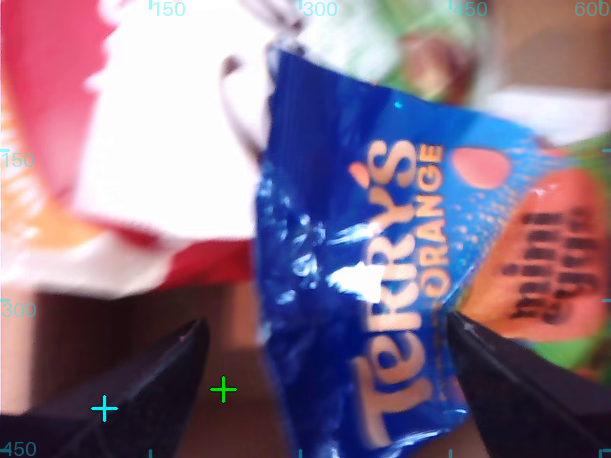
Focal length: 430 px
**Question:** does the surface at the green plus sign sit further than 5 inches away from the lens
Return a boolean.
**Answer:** true

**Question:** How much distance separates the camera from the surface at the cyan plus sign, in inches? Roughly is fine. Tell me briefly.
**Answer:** Around 3 inches.

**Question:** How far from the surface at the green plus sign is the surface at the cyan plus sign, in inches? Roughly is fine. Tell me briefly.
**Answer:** ~4 inches

